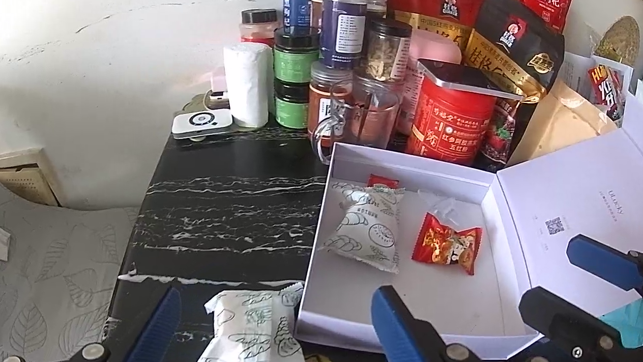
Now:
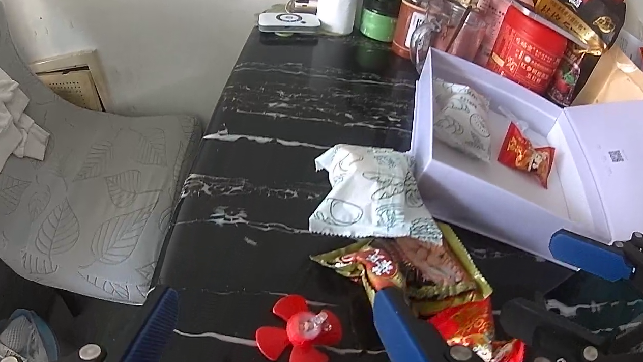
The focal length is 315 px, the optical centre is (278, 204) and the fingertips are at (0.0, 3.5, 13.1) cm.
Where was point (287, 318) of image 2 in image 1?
out of view
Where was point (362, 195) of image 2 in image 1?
[230, 354]
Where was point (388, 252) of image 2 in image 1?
out of view
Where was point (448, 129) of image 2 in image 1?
[344, 247]
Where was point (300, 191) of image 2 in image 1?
[196, 332]
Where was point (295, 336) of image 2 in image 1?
out of view
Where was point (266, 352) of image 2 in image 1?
out of view
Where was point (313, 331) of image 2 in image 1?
out of view
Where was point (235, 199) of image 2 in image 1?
[143, 343]
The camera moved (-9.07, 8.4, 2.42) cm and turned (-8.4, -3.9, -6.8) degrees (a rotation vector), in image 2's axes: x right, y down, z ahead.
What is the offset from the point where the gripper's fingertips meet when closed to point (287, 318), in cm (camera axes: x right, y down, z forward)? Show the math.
In image 1: out of view, so can't triangulate
Depth ≈ 20.1 cm
Right of the camera ≈ 0.6 cm
Down from the camera ≈ 7.6 cm
From the fingertips = (right, down, depth) − fingertips = (0.6, 7.6, 20.1) − (0.0, 3.5, 13.1) = (0.6, 4.1, 7.0) cm
Would closing now pinch that exact spot? no
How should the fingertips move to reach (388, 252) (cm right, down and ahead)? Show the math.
In image 1: out of view, so can't triangulate
Depth ≈ 19.5 cm
Right of the camera ≈ 7.2 cm
Down from the camera ≈ 3.1 cm
From the fingertips = (right, down, depth) − fingertips = (7.2, 3.1, 19.5) − (0.0, 3.5, 13.1) = (7.2, -0.4, 6.4) cm
Would closing now pinch that exact spot? no
